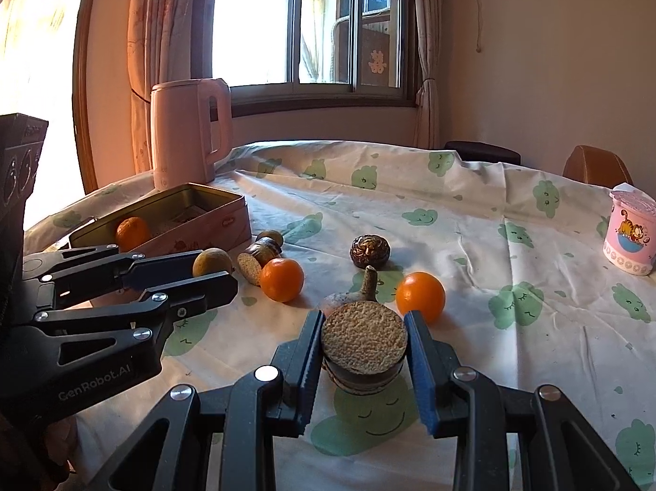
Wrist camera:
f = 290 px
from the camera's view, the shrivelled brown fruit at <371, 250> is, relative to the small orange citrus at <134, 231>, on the right.
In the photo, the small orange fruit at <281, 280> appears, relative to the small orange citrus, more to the right.
